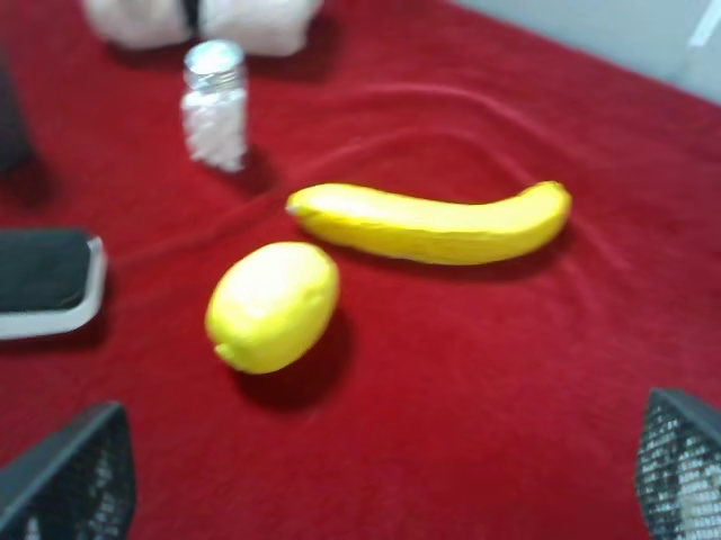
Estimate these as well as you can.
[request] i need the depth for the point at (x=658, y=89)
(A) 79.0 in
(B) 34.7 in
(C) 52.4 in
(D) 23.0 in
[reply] D
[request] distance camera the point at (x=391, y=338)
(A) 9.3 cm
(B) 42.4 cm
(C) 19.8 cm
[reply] B
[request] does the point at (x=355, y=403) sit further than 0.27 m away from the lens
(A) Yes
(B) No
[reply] A
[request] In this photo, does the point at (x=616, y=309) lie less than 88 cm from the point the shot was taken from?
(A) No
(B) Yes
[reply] B
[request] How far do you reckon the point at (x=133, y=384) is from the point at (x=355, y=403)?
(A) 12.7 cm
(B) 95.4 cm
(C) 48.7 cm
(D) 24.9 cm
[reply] A
